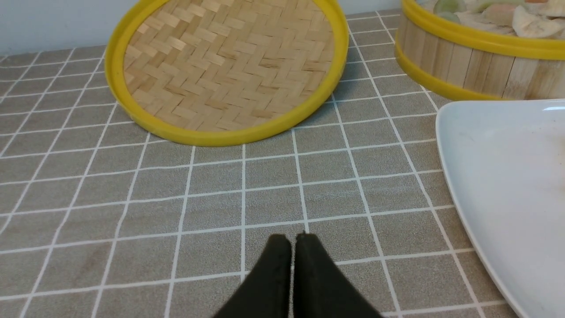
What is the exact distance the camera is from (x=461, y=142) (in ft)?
1.107

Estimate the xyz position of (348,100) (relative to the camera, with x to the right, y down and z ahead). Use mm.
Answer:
(66, -65, 413)

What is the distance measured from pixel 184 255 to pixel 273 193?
3.28 inches

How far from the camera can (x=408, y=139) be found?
0.361 metres

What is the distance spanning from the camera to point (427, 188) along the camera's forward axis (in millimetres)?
313

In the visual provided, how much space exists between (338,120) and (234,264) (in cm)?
18.3

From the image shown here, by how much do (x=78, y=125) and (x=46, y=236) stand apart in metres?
0.145

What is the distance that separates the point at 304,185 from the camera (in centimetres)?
32.4

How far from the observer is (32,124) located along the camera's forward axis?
414 millimetres

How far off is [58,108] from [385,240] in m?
0.370

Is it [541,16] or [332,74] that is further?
[541,16]

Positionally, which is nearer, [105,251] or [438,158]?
[105,251]

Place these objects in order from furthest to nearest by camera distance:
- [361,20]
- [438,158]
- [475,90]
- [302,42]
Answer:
[361,20], [302,42], [475,90], [438,158]

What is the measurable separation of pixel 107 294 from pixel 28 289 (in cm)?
5.6

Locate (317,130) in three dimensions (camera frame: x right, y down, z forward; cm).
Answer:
(3.1, -3.1, 37.8)

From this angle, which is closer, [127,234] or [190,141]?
[127,234]

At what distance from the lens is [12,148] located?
0.385 metres

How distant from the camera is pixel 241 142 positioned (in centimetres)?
36.6

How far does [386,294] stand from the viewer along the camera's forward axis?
248mm

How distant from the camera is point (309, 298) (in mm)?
84

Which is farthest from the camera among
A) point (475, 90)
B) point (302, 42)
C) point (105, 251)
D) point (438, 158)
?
point (302, 42)

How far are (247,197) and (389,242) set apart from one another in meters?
0.114

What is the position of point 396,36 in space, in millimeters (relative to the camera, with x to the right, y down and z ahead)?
(143, -163, 512)
